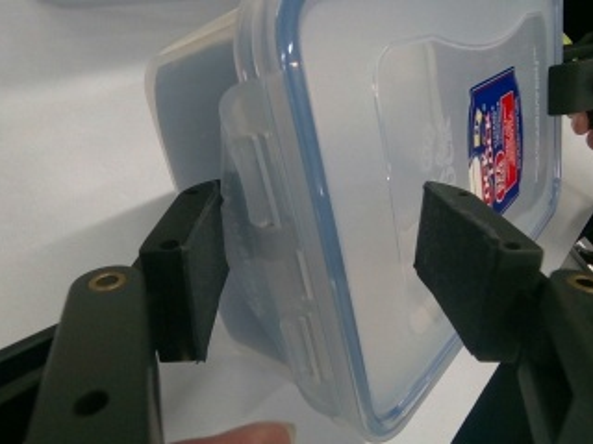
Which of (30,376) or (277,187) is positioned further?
(277,187)

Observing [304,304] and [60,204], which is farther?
[60,204]

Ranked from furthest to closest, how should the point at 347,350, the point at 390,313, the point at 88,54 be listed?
1. the point at 88,54
2. the point at 390,313
3. the point at 347,350

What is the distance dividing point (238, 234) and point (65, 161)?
0.095 m

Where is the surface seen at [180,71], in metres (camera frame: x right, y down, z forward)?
(-0.031, -0.041, 0.109)

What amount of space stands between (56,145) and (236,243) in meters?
0.100

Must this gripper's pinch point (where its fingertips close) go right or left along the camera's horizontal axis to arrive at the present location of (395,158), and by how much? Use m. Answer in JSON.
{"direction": "right", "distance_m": 0.021}

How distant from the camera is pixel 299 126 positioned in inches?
3.41

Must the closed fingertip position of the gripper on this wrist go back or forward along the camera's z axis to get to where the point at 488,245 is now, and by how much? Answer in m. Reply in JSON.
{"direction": "back", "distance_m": 0.035}

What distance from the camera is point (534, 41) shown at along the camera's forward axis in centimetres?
19.6

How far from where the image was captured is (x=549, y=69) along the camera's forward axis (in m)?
0.187

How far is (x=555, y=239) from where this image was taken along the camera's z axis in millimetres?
311

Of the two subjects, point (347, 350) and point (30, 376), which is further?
point (347, 350)

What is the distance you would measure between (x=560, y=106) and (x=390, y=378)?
151mm

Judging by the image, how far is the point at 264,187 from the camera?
0.096 meters

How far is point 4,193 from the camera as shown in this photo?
0.144m

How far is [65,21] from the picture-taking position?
7.46 inches

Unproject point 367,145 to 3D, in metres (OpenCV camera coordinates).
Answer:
(0.019, -0.021, 0.109)

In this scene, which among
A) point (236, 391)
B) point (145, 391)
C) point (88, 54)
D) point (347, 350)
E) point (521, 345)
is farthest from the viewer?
point (88, 54)

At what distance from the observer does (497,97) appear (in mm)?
179

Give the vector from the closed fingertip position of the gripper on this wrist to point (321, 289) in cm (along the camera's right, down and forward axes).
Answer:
(-0.4, 1.5, -1.2)

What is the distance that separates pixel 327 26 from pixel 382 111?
0.030 meters

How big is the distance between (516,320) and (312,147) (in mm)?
55

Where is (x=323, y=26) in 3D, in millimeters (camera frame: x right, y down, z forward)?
(6, -45, 92)

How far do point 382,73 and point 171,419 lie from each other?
12.9 cm

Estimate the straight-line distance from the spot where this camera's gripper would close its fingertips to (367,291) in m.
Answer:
0.021

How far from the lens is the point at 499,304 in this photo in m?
0.077
